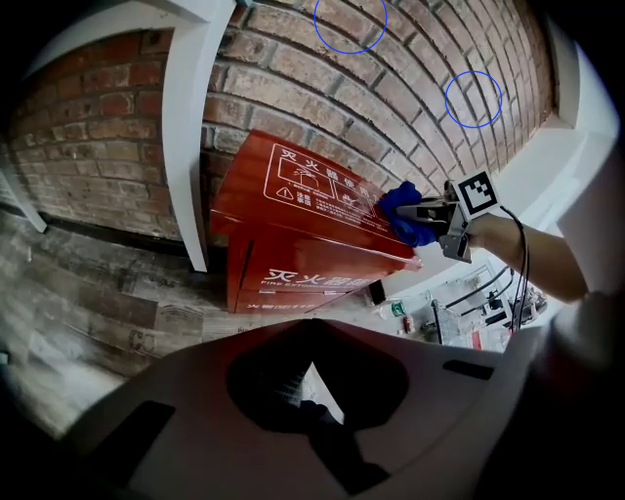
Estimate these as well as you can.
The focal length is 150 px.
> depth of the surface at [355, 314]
About 0.800 meters.
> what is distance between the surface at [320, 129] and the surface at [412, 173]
About 0.293 meters.
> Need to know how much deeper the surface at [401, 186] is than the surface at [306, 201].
About 0.081 meters.
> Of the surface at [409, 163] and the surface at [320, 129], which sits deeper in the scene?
The surface at [409, 163].
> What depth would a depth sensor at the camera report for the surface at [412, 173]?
About 0.352 meters.
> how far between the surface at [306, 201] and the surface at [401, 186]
About 0.208 meters.
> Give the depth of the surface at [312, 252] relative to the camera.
About 0.178 meters.
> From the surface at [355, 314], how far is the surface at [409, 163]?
About 0.781 meters.
